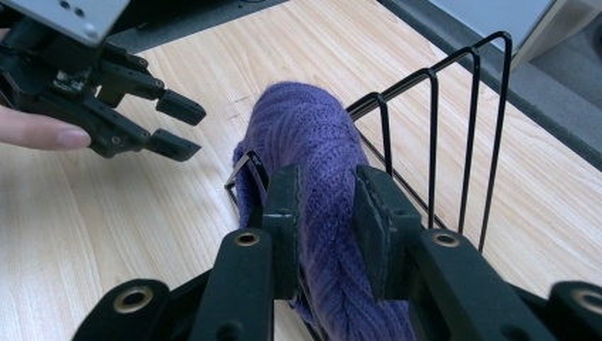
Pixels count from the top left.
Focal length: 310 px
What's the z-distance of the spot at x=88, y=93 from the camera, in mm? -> 219 mm
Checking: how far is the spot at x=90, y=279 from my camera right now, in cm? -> 26.3 cm
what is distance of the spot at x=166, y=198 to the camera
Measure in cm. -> 30.4 cm
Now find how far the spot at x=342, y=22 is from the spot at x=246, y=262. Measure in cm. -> 46.7 cm
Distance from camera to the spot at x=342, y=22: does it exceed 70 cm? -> No
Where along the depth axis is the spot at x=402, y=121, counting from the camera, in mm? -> 362 mm
